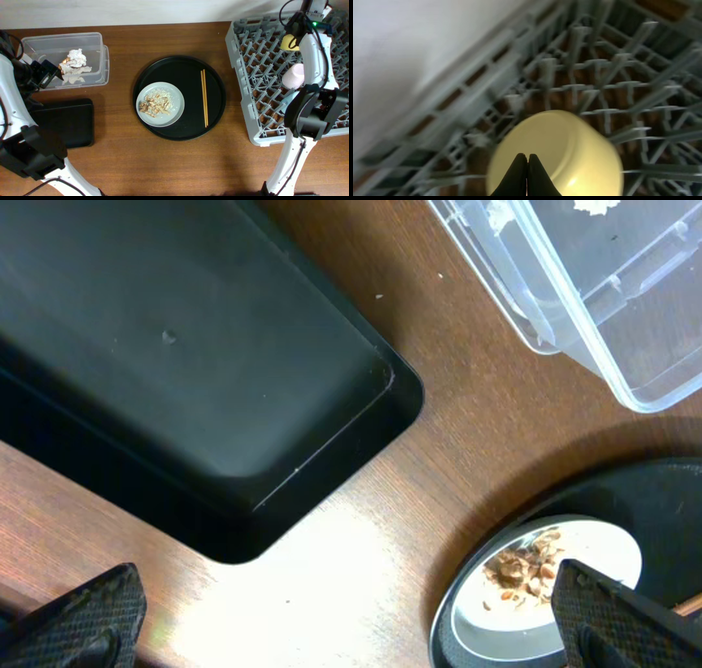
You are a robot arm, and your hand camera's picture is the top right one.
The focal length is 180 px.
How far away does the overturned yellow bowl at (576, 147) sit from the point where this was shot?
Roughly 5.8 inches.
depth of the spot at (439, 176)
Around 8.9 inches.
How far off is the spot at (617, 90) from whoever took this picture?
Somewhere near 10.0 inches.
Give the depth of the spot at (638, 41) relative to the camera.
Estimated at 8.6 inches.
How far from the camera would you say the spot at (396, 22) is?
I'd estimate 6.8 inches.
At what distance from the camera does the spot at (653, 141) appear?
Roughly 8.9 inches from the viewpoint.
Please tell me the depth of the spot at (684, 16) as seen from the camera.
It's about 8.2 inches away.
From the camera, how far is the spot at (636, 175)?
The spot at (636, 175) sits about 8.3 inches away.
